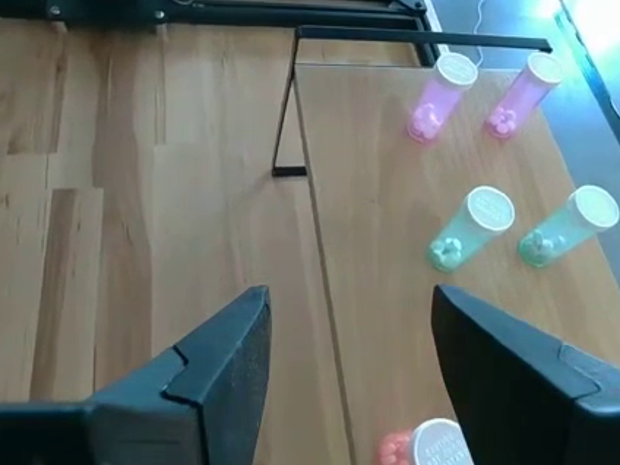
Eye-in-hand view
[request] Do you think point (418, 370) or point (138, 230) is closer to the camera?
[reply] Point (418, 370).
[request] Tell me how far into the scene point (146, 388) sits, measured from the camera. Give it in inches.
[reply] About 2.4 in.
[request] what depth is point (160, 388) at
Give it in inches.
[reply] About 2.4 in.
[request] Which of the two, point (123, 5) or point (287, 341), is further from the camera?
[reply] Point (123, 5).
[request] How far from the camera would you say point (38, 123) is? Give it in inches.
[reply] About 17.9 in.
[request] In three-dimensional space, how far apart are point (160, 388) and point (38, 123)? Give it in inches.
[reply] About 18.9 in.
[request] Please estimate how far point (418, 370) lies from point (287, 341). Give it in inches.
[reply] About 6.5 in.
